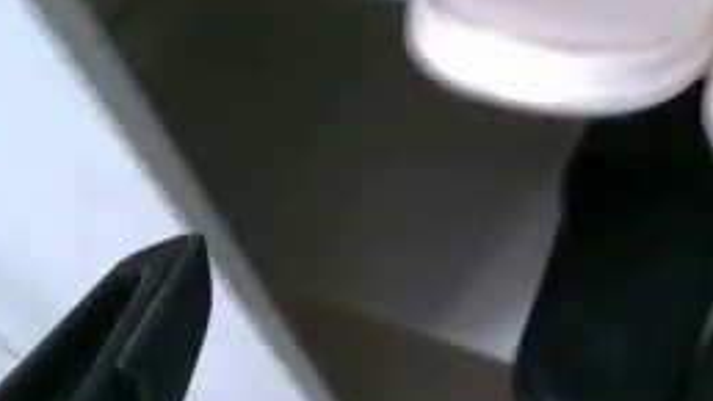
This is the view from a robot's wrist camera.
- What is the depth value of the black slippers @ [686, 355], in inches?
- 16.1 in
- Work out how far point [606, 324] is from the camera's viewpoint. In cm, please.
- 42.4 cm
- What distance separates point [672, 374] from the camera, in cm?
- 40.5 cm
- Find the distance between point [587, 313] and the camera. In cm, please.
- 43.1 cm
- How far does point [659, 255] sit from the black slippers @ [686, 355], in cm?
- 5.3 cm
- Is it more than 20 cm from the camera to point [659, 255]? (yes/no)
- yes
